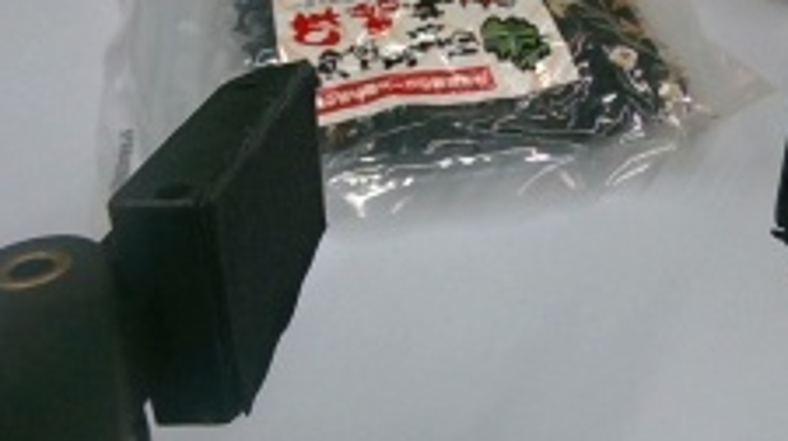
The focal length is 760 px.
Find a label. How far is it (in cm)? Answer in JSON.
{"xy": [436, 33], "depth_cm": 33.3}
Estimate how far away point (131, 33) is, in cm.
34.5
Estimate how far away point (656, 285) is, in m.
0.282
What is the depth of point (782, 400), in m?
0.255
